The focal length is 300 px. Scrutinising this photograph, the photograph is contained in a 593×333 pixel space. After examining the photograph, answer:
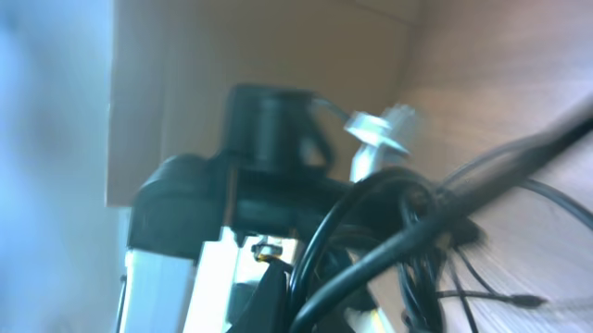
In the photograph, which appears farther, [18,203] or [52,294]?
[52,294]

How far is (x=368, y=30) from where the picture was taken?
29.93 inches

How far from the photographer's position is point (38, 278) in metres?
2.226

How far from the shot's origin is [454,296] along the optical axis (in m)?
0.494

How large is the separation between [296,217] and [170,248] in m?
0.097

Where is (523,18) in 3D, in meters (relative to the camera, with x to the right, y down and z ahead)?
(0.353, -0.228, 0.457)

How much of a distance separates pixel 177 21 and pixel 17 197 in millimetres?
2129

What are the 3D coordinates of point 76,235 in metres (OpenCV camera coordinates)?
(-1.569, 0.503, 2.151)

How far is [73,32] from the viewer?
1.707 metres

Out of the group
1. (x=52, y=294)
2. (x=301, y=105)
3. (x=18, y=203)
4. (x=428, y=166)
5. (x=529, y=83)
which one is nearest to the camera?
(x=301, y=105)

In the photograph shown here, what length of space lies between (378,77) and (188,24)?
49.4 cm

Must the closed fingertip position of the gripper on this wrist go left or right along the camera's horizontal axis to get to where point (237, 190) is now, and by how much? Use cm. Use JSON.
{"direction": "left", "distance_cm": 4.2}

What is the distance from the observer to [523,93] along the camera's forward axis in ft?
1.425

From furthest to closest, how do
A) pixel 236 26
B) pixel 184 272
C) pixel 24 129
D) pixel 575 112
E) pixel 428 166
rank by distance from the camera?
pixel 24 129 > pixel 236 26 > pixel 428 166 > pixel 575 112 > pixel 184 272

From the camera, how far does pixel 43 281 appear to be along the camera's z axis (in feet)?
7.339

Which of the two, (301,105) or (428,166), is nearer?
(301,105)

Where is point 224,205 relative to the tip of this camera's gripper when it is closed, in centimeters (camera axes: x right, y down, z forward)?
(-5.1, -0.5, 12.8)

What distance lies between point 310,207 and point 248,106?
8.8cm

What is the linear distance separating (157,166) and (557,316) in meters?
0.818

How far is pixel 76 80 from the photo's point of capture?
179.9 cm

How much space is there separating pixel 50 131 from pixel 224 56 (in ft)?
5.889

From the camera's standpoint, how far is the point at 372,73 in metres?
0.794

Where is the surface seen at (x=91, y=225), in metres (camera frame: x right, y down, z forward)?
(-1.453, 0.427, 2.139)

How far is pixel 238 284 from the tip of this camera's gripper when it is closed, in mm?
2789

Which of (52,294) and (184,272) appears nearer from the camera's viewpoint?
(184,272)

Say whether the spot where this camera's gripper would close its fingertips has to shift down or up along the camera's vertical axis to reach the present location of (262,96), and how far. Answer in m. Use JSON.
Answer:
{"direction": "up", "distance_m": 0.084}

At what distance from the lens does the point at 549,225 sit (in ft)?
1.208
